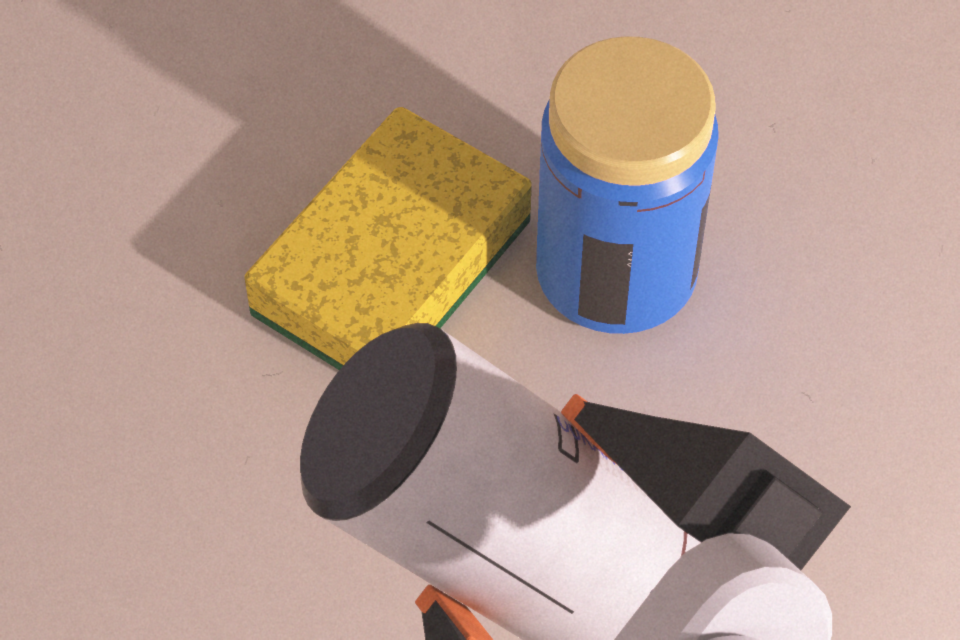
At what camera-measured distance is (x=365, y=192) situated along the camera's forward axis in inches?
37.66

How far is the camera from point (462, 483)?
0.65 m

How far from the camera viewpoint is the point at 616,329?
0.94 metres

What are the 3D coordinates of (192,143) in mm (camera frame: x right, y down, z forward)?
(-128, -78, 1007)

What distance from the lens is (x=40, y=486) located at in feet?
3.00

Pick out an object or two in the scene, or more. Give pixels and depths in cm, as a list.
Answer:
- sponge (389, 240): 94.4 cm
- jar (624, 183): 86.1 cm

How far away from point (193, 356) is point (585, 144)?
202 millimetres

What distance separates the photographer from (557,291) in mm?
942

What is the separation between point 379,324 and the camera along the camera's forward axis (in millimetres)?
922

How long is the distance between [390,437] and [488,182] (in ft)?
1.05

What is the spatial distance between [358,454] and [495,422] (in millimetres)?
41

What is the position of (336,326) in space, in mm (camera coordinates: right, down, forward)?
(-58, 3, 922)

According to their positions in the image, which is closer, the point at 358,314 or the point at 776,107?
the point at 358,314

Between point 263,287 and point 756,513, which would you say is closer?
point 756,513

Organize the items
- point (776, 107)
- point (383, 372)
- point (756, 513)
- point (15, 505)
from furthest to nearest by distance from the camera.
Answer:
point (776, 107)
point (15, 505)
point (383, 372)
point (756, 513)

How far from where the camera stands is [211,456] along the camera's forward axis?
923 millimetres

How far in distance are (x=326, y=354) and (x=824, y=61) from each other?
27.2cm

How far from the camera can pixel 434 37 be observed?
1.04 meters
